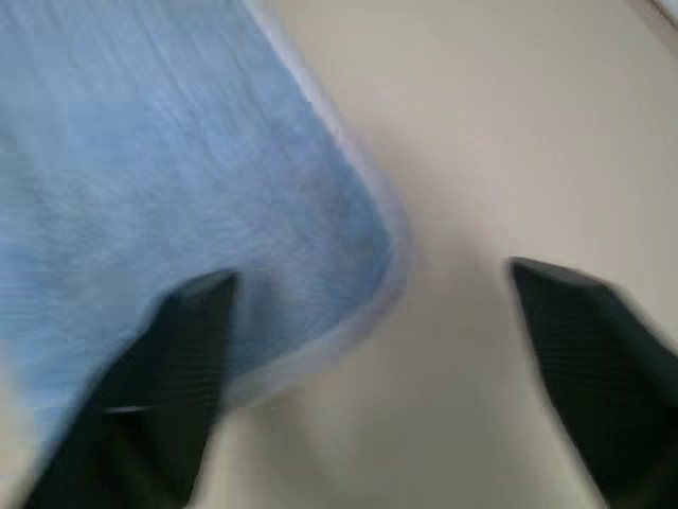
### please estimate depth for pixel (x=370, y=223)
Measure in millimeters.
135 millimeters

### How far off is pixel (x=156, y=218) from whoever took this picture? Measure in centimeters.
12.1 centimeters

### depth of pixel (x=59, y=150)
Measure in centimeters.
12.4 centimeters

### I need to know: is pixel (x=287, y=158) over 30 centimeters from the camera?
No

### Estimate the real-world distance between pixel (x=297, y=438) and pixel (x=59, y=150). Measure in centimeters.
10.8 centimeters

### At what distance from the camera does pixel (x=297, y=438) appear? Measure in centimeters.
10.5 centimeters

